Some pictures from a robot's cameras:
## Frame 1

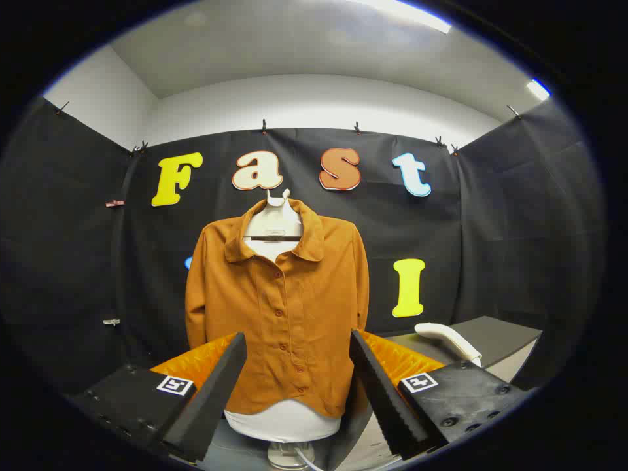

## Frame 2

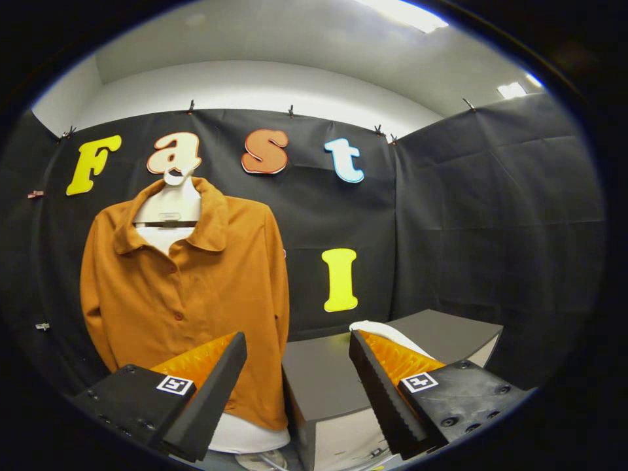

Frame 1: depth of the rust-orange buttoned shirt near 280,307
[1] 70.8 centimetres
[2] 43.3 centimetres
2
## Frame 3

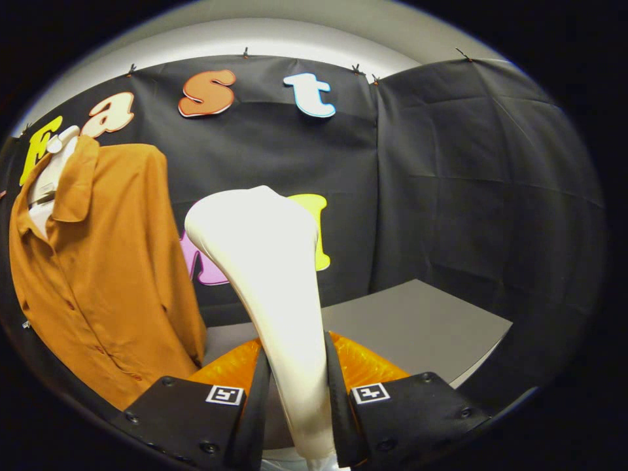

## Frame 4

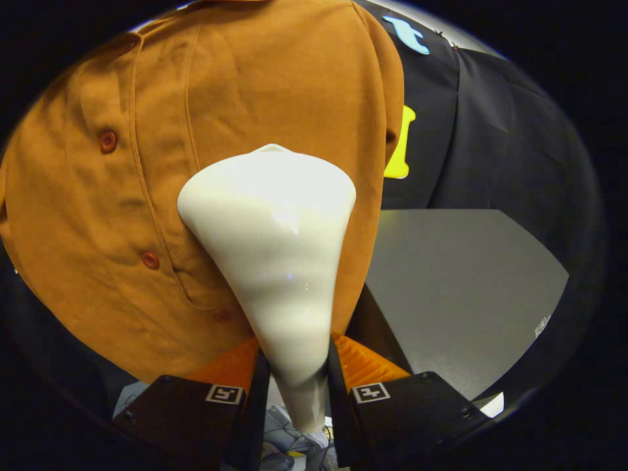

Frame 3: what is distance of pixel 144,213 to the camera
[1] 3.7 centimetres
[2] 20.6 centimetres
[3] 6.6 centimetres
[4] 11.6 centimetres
2
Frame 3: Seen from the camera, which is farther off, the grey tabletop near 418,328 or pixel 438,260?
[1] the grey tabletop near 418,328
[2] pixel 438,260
2
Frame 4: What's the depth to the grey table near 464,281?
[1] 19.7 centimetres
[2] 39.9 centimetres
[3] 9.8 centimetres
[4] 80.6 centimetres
1
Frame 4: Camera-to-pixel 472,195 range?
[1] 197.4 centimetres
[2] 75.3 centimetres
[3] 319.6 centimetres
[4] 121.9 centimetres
2
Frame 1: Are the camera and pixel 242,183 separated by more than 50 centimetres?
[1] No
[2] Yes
2
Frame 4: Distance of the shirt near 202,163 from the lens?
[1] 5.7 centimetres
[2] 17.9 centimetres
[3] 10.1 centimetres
3
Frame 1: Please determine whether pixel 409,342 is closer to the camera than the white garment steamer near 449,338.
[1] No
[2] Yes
1
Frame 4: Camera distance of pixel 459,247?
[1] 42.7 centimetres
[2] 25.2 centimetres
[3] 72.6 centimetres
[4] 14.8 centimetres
2
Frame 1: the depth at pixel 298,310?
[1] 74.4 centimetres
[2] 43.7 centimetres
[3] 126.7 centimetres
2
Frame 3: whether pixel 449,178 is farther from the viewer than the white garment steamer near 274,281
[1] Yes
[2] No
1
